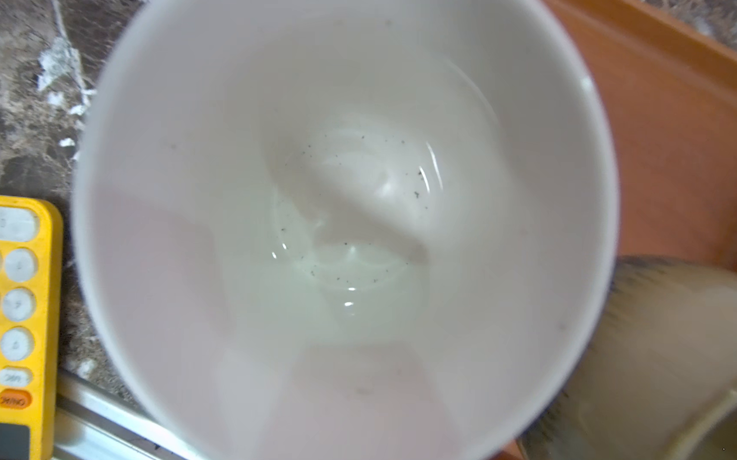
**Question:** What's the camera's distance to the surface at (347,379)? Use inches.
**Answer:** Approximately 3.0 inches.

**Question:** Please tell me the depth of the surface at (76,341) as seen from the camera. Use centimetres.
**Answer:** Approximately 16.2 centimetres.

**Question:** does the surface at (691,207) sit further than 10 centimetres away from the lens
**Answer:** Yes.

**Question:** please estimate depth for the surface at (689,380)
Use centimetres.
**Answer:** Approximately 7.4 centimetres.

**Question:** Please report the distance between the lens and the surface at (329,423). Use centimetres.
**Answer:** Approximately 6.4 centimetres.

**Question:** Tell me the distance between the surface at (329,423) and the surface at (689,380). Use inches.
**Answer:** Approximately 3.4 inches.

